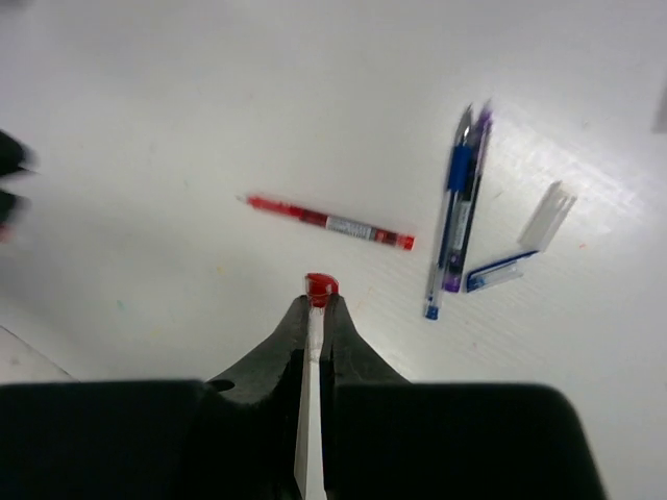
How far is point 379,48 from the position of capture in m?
0.258

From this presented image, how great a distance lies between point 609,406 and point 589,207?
12.8 centimetres

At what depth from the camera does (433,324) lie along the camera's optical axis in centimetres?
27.1

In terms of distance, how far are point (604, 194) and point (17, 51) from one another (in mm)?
409

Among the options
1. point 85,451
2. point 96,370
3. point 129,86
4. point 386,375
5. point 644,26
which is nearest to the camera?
point 85,451

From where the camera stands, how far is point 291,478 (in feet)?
0.216

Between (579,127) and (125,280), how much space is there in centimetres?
31.9

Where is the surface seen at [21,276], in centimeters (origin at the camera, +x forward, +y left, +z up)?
(30.8, 23.8, -1.8)

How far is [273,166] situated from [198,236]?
0.072 metres

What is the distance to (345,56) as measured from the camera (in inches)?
10.30

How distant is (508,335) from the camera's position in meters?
0.265

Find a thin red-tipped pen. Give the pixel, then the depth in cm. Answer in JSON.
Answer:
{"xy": [320, 283], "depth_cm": 14.6}

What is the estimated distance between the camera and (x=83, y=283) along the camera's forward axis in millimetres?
302

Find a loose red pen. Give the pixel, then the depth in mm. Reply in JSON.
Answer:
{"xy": [325, 223], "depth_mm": 269}

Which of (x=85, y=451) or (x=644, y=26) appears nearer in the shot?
(x=85, y=451)

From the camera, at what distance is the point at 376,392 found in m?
0.033

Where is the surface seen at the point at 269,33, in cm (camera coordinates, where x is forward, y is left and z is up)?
(26.7, 4.3, 14.3)

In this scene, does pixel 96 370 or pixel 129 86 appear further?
pixel 96 370

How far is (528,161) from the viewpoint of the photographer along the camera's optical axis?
25.3 centimetres
